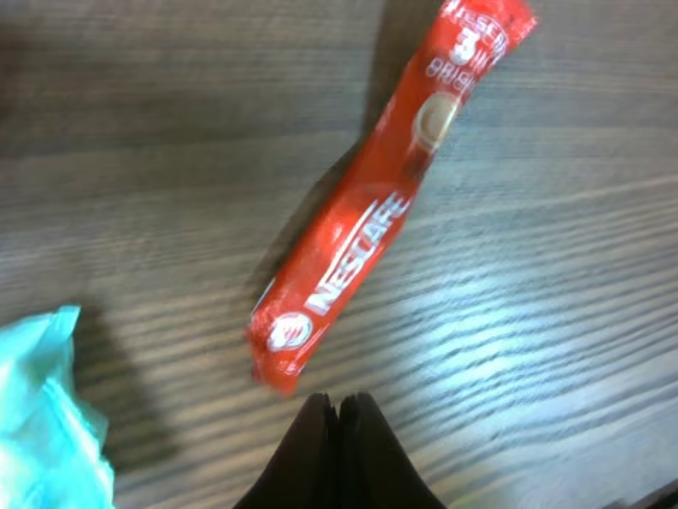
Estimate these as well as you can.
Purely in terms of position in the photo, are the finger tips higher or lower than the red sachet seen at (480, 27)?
lower

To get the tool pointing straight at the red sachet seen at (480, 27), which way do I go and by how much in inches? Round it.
right: 2, up: 3

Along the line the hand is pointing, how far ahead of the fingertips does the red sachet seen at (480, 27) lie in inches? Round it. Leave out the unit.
3

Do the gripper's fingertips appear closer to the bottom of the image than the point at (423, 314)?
yes

